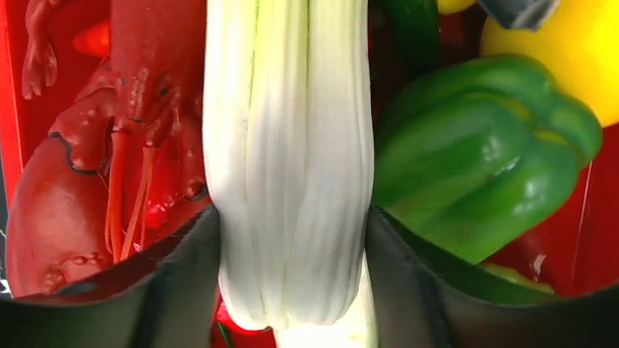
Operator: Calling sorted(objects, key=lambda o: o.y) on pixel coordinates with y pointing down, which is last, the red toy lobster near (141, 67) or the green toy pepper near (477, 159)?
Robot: the green toy pepper
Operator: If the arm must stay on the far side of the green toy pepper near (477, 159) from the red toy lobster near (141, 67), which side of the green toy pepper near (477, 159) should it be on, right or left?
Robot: right
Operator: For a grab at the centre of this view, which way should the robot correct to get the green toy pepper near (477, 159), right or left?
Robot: right
